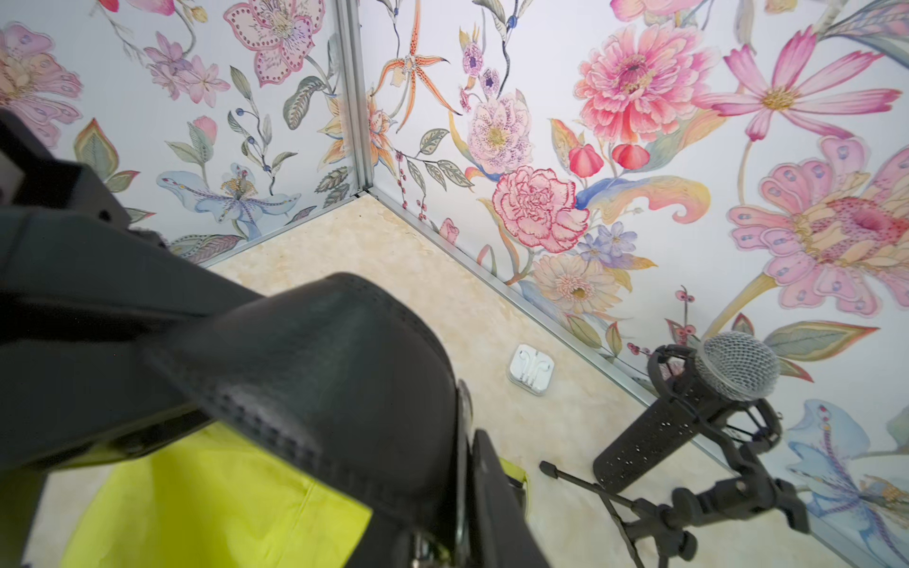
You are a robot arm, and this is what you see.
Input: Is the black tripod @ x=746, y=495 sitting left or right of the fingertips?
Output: right
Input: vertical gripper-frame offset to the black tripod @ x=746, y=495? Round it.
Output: down by 14 cm
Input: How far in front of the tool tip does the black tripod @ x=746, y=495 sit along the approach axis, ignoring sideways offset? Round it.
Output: roughly 7 cm
